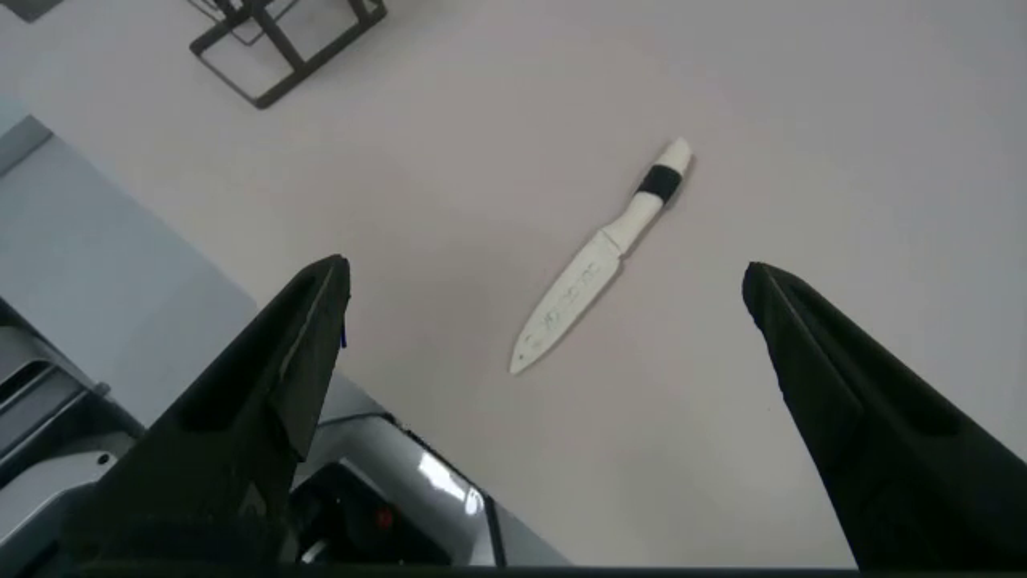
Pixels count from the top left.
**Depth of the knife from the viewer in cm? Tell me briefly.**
I'd estimate 33 cm.

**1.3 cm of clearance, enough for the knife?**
no

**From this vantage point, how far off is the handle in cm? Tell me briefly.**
The depth is 34 cm.

